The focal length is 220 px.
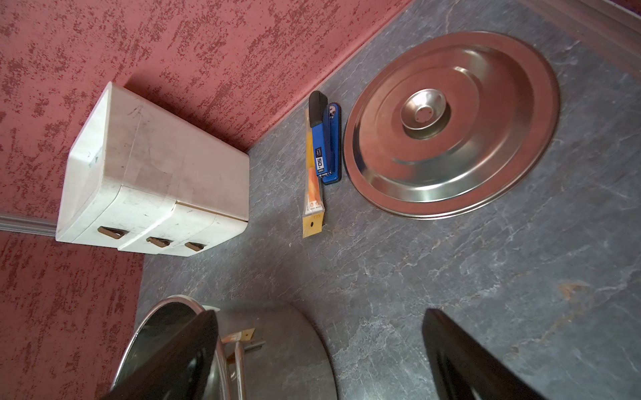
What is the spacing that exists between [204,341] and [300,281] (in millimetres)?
299

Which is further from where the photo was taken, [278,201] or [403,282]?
[278,201]

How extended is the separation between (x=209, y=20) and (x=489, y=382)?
507 mm

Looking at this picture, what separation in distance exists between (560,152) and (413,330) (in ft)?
0.767

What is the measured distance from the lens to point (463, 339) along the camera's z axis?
7.4 centimetres

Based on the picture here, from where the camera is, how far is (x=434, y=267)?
0.266 meters

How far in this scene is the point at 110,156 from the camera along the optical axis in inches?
12.97

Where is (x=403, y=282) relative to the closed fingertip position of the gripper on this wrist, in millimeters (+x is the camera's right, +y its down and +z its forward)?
(108, 51, 187)

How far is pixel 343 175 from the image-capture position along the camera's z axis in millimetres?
382

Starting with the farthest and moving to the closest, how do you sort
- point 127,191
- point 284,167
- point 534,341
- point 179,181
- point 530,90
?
1. point 284,167
2. point 179,181
3. point 127,191
4. point 530,90
5. point 534,341

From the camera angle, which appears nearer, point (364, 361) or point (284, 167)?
point (364, 361)

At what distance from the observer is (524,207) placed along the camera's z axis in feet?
0.764

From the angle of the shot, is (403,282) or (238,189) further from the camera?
(238,189)

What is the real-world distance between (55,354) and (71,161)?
48.7cm

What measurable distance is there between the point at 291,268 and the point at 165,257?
52.1cm

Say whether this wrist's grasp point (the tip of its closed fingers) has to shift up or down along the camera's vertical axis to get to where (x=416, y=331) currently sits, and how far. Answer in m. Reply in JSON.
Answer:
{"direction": "down", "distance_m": 0.095}

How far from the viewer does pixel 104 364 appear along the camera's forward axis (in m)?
0.643

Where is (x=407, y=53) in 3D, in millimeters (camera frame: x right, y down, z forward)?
(149, -217, 366)

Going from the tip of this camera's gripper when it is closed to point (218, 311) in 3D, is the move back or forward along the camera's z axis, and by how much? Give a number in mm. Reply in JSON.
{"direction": "forward", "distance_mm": 157}

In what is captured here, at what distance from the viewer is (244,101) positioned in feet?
1.681

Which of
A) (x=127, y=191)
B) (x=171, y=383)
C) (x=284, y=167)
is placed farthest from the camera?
(x=284, y=167)

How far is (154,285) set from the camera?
68.7 cm

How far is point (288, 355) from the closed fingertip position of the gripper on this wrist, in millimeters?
215

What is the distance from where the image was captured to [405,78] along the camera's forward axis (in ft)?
1.143

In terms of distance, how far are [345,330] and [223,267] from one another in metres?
0.321

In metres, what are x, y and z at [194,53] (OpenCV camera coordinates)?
(-0.224, -0.244, 0.411)

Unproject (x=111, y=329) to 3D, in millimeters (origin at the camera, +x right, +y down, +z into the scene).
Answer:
(-628, 382, 685)
